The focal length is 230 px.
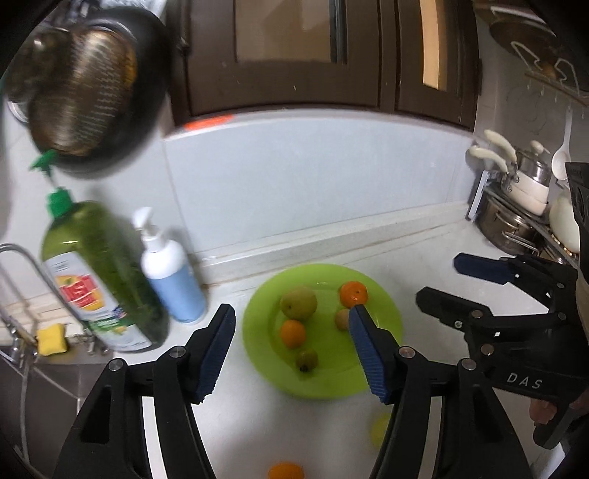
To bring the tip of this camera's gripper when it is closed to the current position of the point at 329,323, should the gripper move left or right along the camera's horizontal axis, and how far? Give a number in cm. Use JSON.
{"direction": "right", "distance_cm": 5.4}

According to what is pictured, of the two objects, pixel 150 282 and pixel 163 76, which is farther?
pixel 150 282

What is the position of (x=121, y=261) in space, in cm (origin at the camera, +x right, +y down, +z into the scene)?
(-19.7, 1.3, 20.6)

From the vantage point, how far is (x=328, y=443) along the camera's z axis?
0.182 m

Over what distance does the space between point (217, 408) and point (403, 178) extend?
48.7cm

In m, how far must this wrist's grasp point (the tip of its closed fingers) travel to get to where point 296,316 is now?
0.166

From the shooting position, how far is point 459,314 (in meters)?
0.099

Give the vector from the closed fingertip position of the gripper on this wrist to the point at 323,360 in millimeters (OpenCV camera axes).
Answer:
(41, 106, 134)

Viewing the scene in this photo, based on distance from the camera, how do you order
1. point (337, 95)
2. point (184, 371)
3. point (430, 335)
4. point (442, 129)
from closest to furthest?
point (184, 371) → point (430, 335) → point (337, 95) → point (442, 129)

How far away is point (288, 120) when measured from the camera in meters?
0.267

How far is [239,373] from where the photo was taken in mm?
256

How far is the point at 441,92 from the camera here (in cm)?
35.1

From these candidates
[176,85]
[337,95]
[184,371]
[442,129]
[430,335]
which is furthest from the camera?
[442,129]

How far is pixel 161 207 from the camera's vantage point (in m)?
0.279

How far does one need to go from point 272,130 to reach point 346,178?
0.485ft

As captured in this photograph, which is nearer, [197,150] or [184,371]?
[184,371]

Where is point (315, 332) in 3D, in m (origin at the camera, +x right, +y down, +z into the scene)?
(0.032, 0.113, 0.298)

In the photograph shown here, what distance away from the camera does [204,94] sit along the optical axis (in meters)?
0.259

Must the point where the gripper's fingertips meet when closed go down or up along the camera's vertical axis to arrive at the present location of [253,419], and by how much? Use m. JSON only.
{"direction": "down", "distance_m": 0.162}

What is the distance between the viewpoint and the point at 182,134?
0.234 metres

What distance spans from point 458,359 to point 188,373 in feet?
1.158

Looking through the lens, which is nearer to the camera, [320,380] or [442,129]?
[320,380]

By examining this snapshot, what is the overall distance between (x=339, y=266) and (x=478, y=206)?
49.9 cm

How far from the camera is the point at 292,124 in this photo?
272 mm

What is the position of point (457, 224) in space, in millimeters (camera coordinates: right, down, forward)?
(469, -73, 514)

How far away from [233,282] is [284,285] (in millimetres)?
94

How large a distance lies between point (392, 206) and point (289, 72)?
32.3cm
